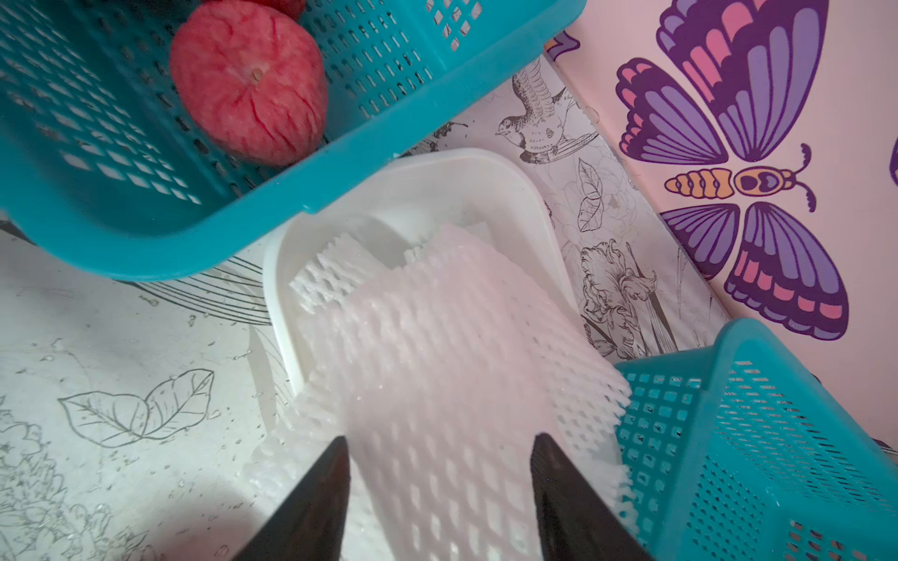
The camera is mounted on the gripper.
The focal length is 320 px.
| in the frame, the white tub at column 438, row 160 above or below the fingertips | above |
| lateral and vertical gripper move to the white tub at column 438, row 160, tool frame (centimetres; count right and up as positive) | [-0.3, 6.3] |
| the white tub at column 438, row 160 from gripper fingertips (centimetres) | 13.6 |
